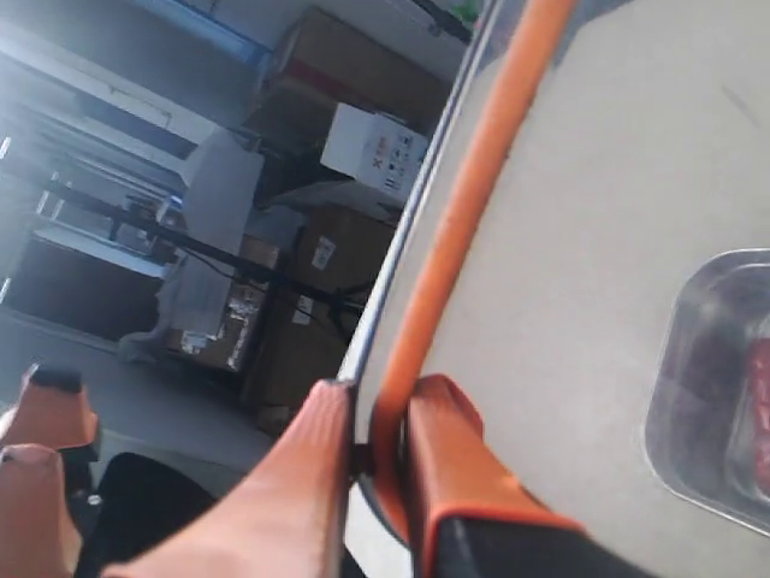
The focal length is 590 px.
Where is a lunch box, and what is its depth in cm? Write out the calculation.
Position in the image: (710, 351)
Edge pixels: (706, 263), (706, 508)
Size in the image = 508 - 263 = 245 px
True size: about 14.0 cm
Distance = focal length * true size / size in the image = 590 * 14.0 / 245 = 33.7 cm
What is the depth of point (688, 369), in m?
0.37
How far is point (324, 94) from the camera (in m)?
1.93
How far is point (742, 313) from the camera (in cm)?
37.8
